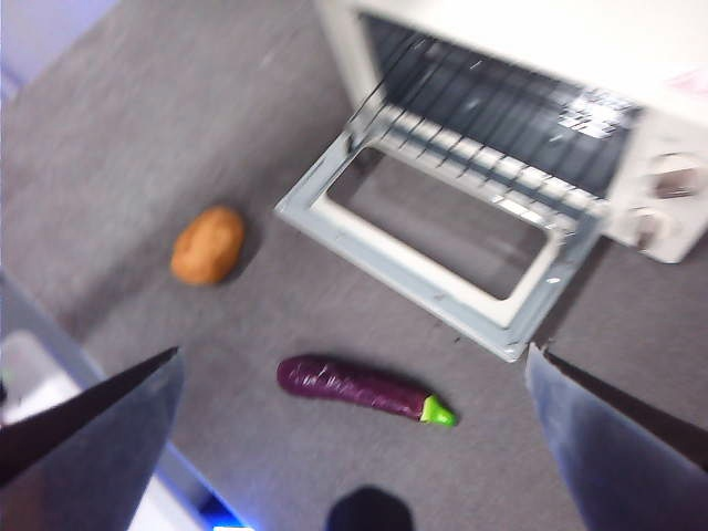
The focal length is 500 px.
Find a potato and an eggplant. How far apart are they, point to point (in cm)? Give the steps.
Potato: pixel (208, 245), depth ≈ 53.6 cm
Eggplant: pixel (360, 387), depth ≈ 44.7 cm
Gap in the image plane ≈ 21.0 cm
Depth gap = 53.6 - 44.7 = 8.9 cm
Distance = √(gap in the image plane² + depth gap²) = √(21.0² + 8.9²) = 22.8 cm
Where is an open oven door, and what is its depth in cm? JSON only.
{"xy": [388, 259], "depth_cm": 48.8}
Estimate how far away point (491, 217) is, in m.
0.535
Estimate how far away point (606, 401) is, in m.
0.101
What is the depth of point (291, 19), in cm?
72.1
